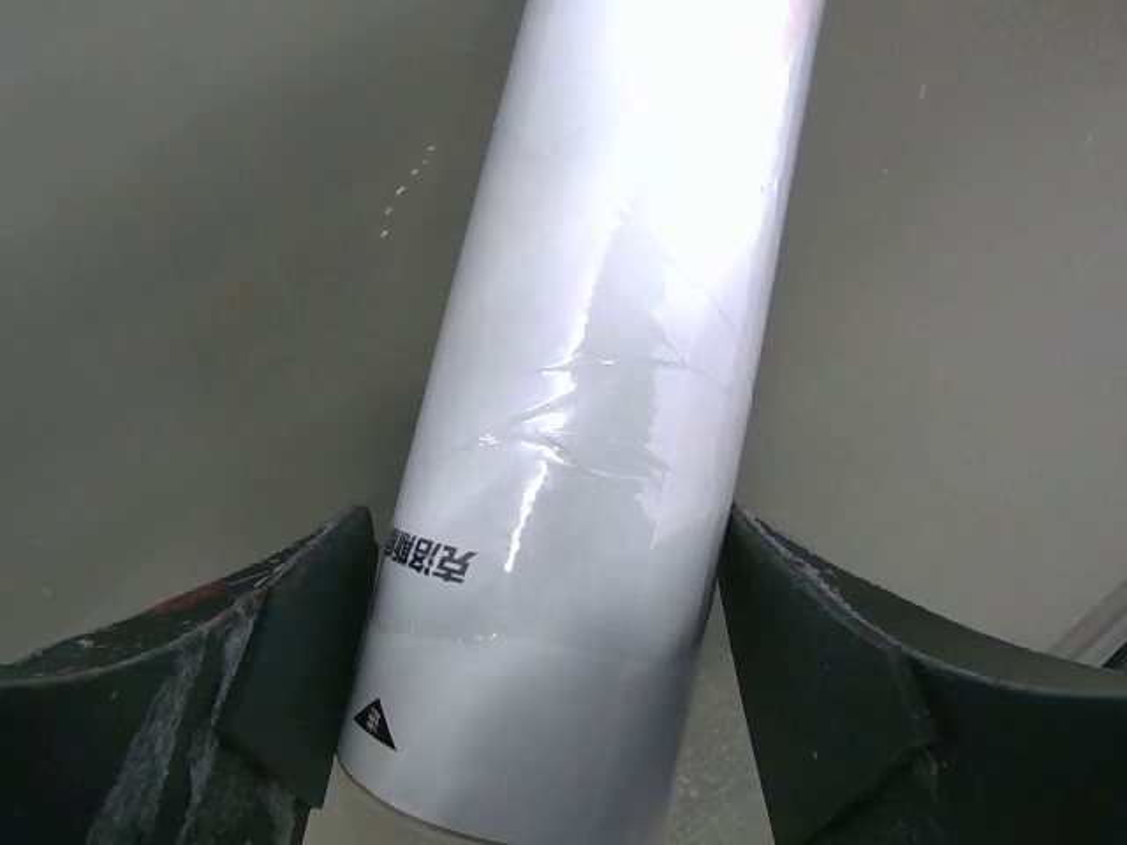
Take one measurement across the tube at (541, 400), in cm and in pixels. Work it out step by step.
Actual size ≈ 5.9 cm
Opposite edges: (430, 377), (741, 443)
Size in pixels = √((741 - 430)² + (443 - 377)²) = 318 px
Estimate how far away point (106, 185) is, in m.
0.168
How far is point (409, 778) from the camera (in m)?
0.106
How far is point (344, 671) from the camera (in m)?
0.124
